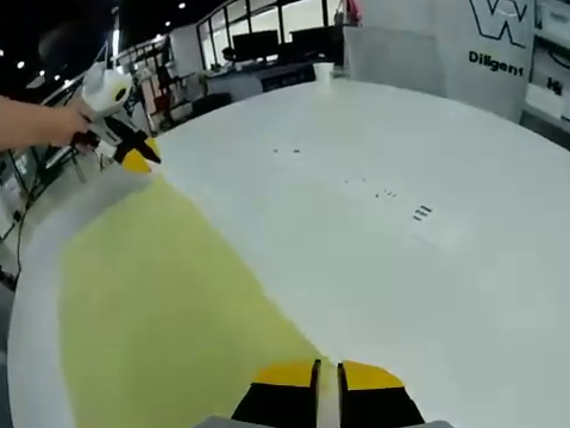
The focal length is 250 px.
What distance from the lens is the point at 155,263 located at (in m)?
0.222

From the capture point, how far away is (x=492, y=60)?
126.6 cm

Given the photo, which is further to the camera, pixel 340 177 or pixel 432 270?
pixel 340 177

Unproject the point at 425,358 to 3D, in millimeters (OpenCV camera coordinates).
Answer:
(83, 87, 116)

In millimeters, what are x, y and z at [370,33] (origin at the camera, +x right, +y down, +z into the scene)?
(316, -779, 821)

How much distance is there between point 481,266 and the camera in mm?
156

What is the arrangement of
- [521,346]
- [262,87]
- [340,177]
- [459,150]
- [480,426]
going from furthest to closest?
[262,87], [459,150], [340,177], [521,346], [480,426]

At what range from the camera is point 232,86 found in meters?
2.274

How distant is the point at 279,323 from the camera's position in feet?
0.508

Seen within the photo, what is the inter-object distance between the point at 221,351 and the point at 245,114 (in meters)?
0.567

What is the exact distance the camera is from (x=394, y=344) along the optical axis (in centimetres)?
12.9

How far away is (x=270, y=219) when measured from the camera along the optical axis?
246mm

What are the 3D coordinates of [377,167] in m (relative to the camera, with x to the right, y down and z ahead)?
(0.113, -0.061, 0.295)

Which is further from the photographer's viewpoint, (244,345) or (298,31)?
(298,31)

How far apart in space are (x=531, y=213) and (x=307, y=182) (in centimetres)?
27.5

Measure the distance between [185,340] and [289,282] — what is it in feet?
0.296

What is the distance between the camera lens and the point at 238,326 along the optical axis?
0.157m

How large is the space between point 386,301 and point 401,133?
32.1 cm

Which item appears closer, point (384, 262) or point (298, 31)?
point (384, 262)

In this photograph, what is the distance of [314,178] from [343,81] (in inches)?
29.48

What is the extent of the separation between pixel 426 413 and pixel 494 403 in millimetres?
47

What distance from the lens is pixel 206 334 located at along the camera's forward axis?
0.509 ft

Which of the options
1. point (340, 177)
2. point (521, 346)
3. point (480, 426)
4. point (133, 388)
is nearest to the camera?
point (480, 426)
